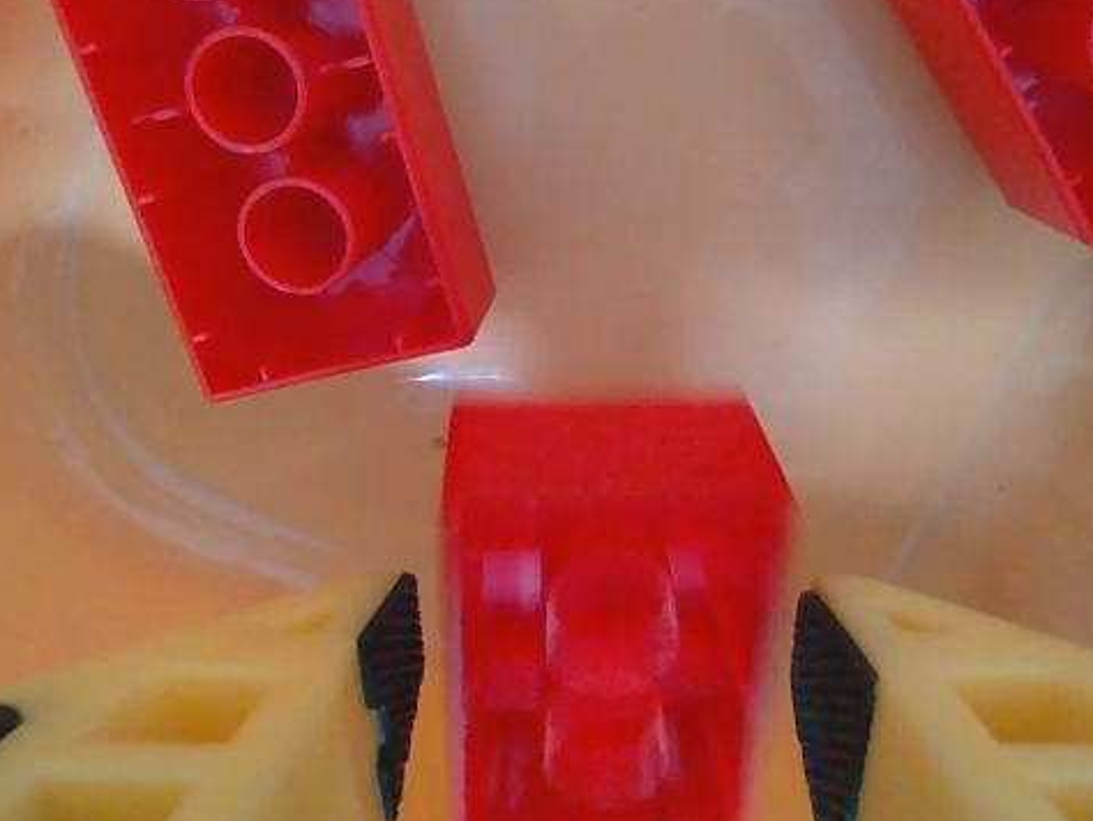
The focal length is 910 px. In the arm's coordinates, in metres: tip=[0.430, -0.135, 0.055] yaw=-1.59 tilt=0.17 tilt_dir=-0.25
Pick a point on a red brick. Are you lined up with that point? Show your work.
Red brick: pixel (612, 600)
Going straight down, the gripper lands at: (606, 616)
Gap right in the image ≈ 0.001 m
Gap up in the image ≈ 0.006 m
Image right, in the arm's axes = (cos(yaw), sin(yaw)) = (cos(-1.59), sin(-1.59)) = (-0.019, -1.000)
Image up, in the arm's axes = (-sin(yaw), cos(yaw)) = (1.000, -0.019)
Move = gap right × image right + gap up × image up = 0.001 × (-0.019, -1.000) + 0.006 × (1.000, -0.019) = (0.006, -0.001) m
Goal = tip + move = (0.430, -0.135) + (0.006, -0.001) = (0.436, -0.136) m
Distance to move = √(0.006² + (-0.001)²) = 0.006 m
Lined up (within 0.02 m)? 0.006 < 0.02, so yes
